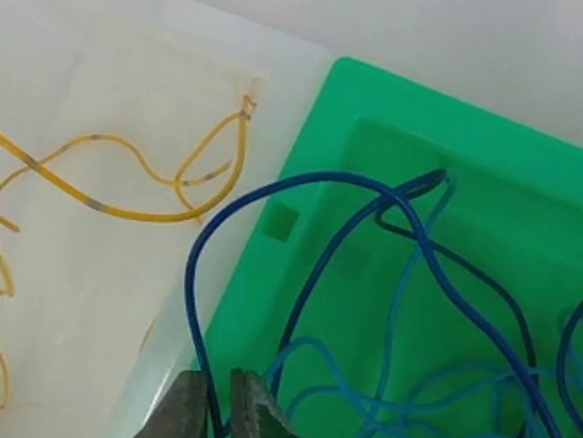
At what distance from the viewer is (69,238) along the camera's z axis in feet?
0.83

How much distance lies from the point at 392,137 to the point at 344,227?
0.04 m

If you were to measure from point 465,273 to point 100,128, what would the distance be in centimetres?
12.8

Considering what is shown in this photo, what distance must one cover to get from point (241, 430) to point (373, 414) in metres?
0.11

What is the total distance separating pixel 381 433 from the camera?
211mm

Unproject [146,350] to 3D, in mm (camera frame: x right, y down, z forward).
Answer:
(-46, 42, 238)

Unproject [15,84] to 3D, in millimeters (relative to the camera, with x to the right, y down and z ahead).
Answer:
(-98, -47, 269)

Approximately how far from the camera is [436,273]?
20.6 cm

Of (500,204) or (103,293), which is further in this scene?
(103,293)

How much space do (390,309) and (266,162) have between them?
0.06m

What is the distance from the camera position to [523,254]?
0.21 meters

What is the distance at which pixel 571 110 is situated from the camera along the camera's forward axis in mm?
221

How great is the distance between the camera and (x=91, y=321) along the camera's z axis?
24.5cm

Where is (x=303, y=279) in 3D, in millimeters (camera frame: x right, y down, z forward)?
(3, 17, 209)

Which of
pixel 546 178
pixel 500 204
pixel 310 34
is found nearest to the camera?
pixel 546 178

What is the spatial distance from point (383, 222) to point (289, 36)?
7.0 cm

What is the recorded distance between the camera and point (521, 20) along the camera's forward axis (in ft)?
0.75

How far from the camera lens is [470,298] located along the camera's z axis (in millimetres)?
208

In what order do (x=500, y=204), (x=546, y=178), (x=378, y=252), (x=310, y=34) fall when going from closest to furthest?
(x=546, y=178)
(x=500, y=204)
(x=378, y=252)
(x=310, y=34)

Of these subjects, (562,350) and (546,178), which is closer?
(546,178)

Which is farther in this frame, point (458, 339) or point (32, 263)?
point (32, 263)

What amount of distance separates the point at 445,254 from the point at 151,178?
0.10 metres

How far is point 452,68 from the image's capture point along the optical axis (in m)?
0.23
